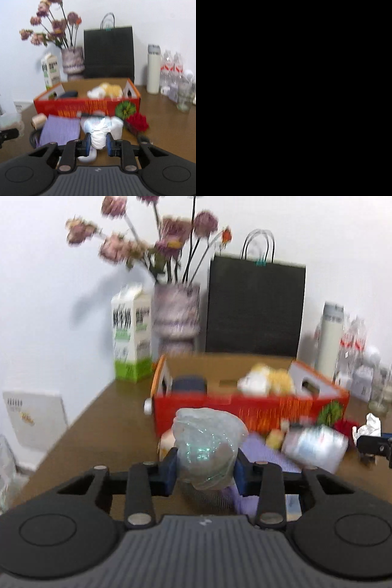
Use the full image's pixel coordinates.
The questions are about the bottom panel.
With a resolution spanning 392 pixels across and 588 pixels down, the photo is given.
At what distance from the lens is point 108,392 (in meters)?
0.478

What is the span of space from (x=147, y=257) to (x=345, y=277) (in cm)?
62.6

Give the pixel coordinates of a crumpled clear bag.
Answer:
(206, 443)

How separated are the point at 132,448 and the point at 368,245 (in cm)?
94.5

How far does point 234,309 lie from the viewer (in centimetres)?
54.9

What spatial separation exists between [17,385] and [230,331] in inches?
37.96

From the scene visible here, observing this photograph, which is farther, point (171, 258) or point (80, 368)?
point (80, 368)

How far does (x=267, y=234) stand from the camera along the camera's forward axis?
539mm

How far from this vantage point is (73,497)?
0.064 meters

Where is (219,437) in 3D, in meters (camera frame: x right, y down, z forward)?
(0.013, 0.026, 0.126)

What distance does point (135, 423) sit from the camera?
36.8cm

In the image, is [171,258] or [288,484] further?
[171,258]

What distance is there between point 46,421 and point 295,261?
1166 millimetres

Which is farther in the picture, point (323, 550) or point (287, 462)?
point (287, 462)

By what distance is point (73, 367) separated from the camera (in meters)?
0.760

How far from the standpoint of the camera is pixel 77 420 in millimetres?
365

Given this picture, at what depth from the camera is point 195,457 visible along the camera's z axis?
12.3 centimetres

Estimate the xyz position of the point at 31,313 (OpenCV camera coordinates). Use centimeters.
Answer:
(-65.6, -31.5, 67.5)
